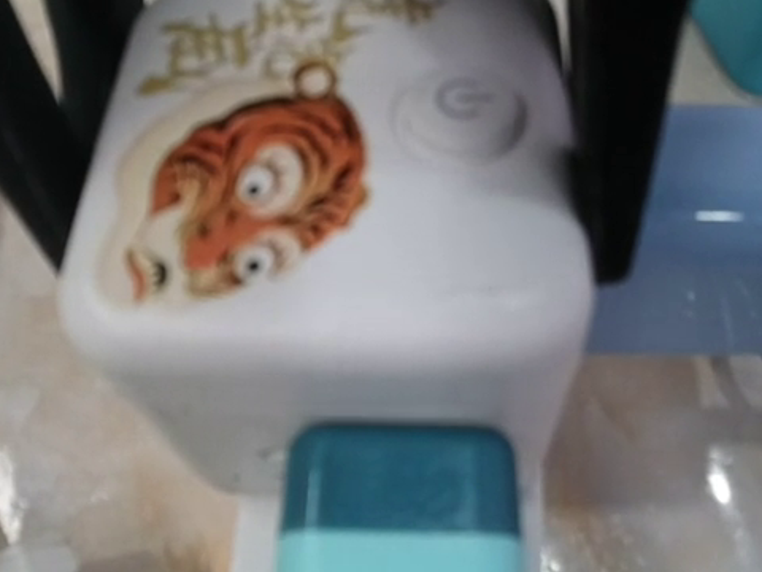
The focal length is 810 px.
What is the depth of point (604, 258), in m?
0.085
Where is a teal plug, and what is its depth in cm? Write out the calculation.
Position in the image: (399, 547)
Edges: (280, 540), (519, 540)
Span in the image = 519 - 280 = 239 px
True span ~ 2.5 cm
Depth = focal length * true span / span in the image = 810 * 2.5 / 239 = 8.5 cm
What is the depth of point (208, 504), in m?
0.157
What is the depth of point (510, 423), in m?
0.088
